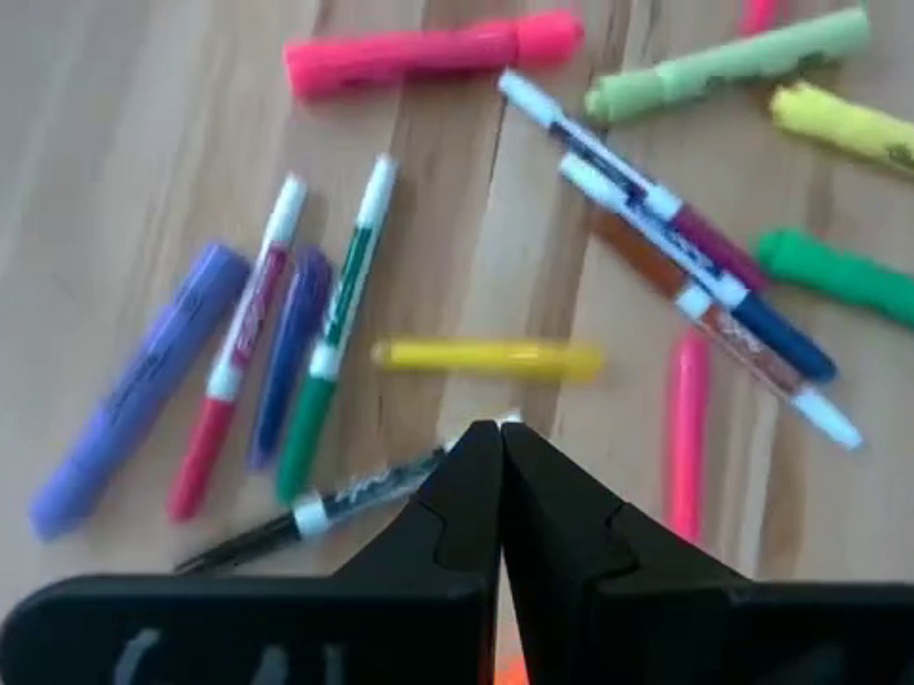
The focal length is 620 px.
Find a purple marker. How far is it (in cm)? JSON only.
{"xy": [208, 293], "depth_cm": 22.8}
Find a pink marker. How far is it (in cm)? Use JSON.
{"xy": [336, 65], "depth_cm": 24.2}
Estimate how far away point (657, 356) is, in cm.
24.6
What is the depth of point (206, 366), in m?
0.23
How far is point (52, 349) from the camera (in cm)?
23.5
